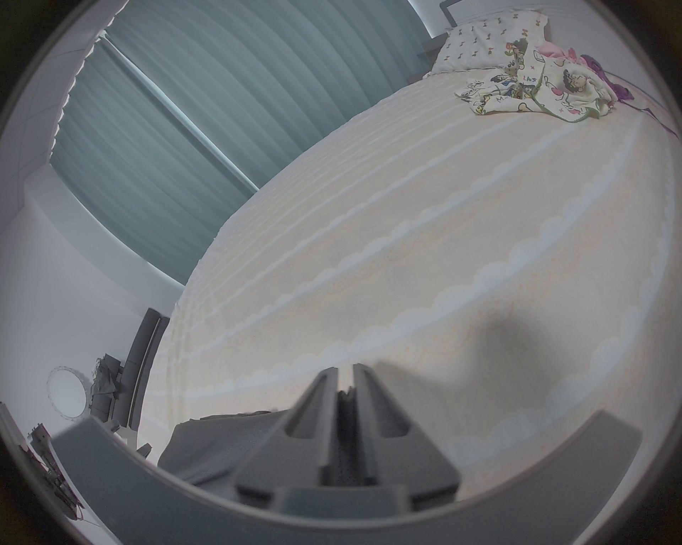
If you measured from the camera, how much farther would pixel column 270, row 254 be than pixel column 410, row 274?
Answer: 0.160 metres
If you measured from the camera, how much farther would pixel column 312, row 202 be than pixel column 479, row 130?
Answer: 0.148 metres
If you measured from the camera, how much farther would pixel column 218, row 206 be than pixel column 375, row 178?
Answer: 1.099 metres
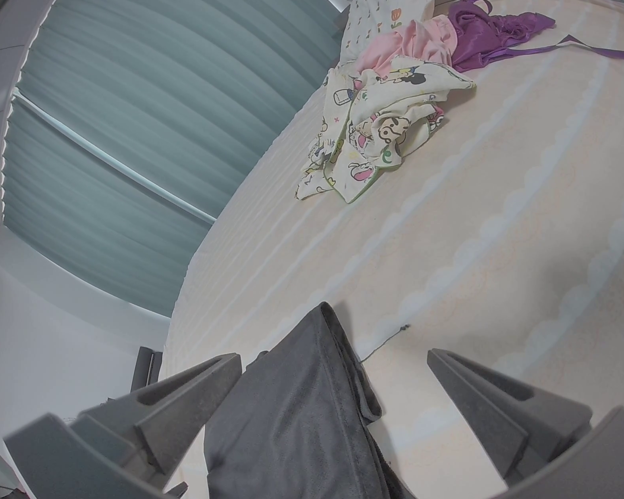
If you measured from the camera, how much farther would pixel column 181, row 115 be than pixel column 371, row 436?
Answer: 1.004 metres
If you measured from the camera, how much farther would pixel column 208, row 97 be than pixel column 349, row 352?
Answer: 0.937 metres
